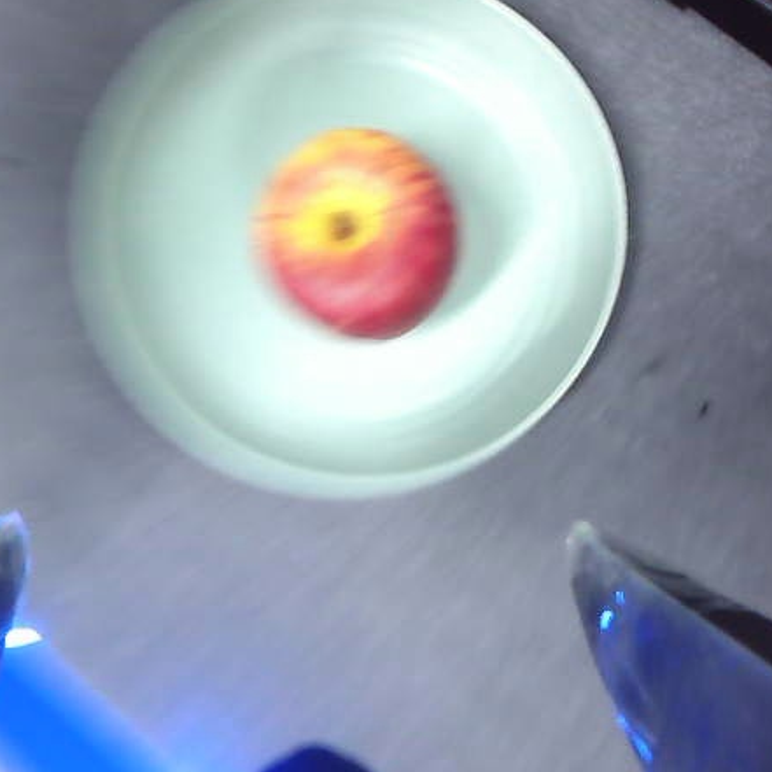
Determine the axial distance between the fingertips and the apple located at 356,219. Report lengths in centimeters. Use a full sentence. Counting only the direction the gripper points, the apple located at 356,219 is ahead of the jaw tips by 13.4 centimeters.
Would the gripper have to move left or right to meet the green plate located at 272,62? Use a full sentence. With respect to the fingers, the green plate located at 272,62 is located on the left.
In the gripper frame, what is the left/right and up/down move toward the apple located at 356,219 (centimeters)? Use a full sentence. The in-plane displacement from the gripper axis to the apple located at 356,219 amounts to 1.7 centimeters to the right and 3.4 centimeters up.
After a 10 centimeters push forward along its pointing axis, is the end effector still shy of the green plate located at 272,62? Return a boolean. True
